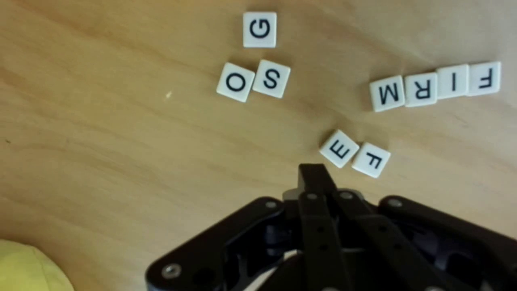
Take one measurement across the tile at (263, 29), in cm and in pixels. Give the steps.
Physical size ~ 1.9 cm
Edge pixels: (243, 29), (276, 29)
Size in the image = 276 - 243 = 33 px
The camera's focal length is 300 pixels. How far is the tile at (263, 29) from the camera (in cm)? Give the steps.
Depth = focal length * physical size / size in the image = 300 * 1.9 / 33 = 17.3 cm
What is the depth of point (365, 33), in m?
0.174
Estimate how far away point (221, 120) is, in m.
0.186
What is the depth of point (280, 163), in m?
0.194
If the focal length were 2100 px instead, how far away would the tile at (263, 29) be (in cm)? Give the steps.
Depth = focal length * physical size / size in the image = 2100 * 1.9 / 33 = 120.9 cm
